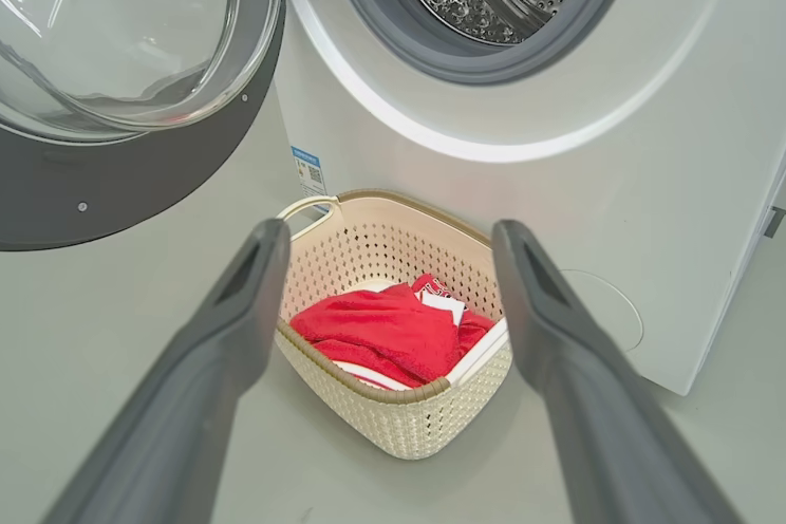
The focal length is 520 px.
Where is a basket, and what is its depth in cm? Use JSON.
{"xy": [382, 239], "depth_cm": 67.3}
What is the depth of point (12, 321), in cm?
74.0
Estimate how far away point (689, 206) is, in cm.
42.0
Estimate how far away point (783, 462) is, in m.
0.482
